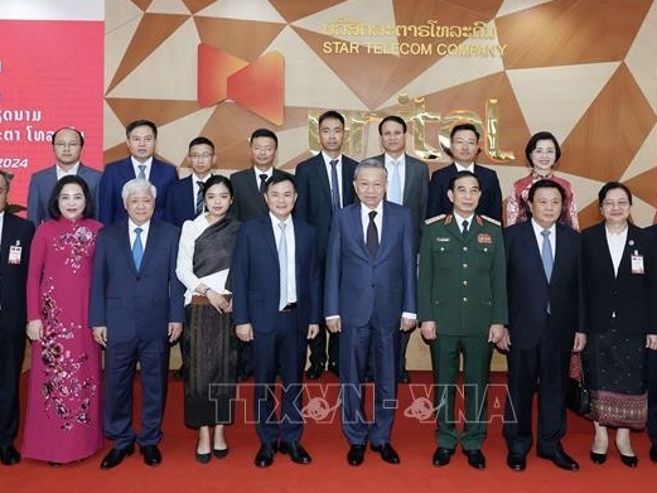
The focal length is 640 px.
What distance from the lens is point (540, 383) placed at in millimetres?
3509

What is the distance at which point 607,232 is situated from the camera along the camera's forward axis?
3.52m

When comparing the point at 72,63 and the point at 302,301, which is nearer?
the point at 302,301

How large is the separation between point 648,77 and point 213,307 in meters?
4.80

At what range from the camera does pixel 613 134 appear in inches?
235

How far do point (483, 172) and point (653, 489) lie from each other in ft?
6.80

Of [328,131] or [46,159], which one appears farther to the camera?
[46,159]

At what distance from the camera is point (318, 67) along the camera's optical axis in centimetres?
608

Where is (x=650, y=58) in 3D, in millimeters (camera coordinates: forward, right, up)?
(5936, 3062, 1790)

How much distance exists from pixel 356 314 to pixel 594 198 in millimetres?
3601

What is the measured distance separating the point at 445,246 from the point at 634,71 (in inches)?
149

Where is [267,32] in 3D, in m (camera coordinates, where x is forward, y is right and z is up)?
(6.07, -0.57, 2.02)

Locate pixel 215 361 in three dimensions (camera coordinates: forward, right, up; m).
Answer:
(3.55, -0.62, -0.63)

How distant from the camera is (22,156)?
6.20 m

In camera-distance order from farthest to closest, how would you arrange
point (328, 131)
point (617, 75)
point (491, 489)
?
point (617, 75) > point (328, 131) > point (491, 489)

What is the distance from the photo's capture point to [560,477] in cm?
333

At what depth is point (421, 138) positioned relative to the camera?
6.06m

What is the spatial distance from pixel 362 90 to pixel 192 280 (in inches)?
128

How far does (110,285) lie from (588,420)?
2.98m

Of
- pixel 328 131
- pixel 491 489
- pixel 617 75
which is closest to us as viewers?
pixel 491 489

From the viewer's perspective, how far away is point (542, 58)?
5.99 metres

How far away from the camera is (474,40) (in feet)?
19.7

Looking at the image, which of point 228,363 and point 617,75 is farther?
point 617,75
